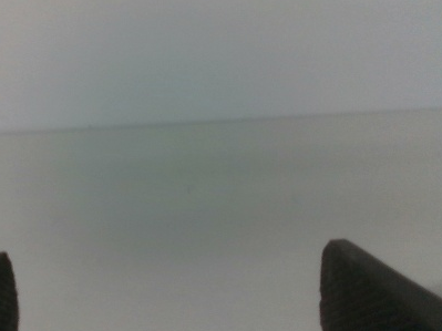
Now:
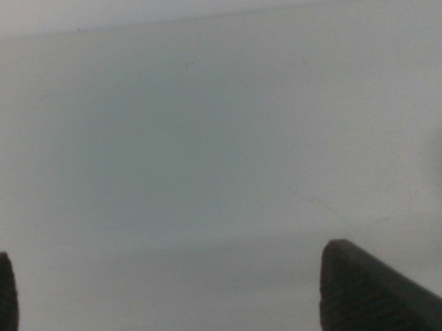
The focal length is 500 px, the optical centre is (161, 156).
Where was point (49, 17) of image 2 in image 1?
[64, 114]
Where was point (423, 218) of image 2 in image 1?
out of view
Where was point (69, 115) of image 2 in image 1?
[85, 245]
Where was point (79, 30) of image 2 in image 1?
[91, 125]
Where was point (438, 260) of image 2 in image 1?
out of view
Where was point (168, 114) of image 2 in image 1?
[175, 253]
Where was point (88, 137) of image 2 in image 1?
[103, 278]
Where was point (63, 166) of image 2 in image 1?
[82, 316]
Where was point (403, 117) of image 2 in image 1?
hidden
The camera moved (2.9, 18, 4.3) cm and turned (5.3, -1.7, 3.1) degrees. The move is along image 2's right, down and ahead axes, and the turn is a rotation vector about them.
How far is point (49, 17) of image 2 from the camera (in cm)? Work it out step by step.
Same point in image 1: (64, 114)
Lens distortion: small
Corrected for the turn = (64, 114) rotated by (-5.3, 1.7, -3.1) degrees = (79, 165)
Shift in y = 165 - 17 = 148 px
Pixels from centre = 165 - 156 = 9 px
Depth = (focal length × move down - pixels from centre × move ahead) / shift = (500 × 18 - 9 × 4.3) / 148 = (9000 - 38.7) / 148 = 8961.3 / 148 = 60.5 cm
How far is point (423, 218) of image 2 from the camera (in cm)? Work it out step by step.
Same point in image 1: out of view, so can't triangulate
Depth ≈ 31.4 cm
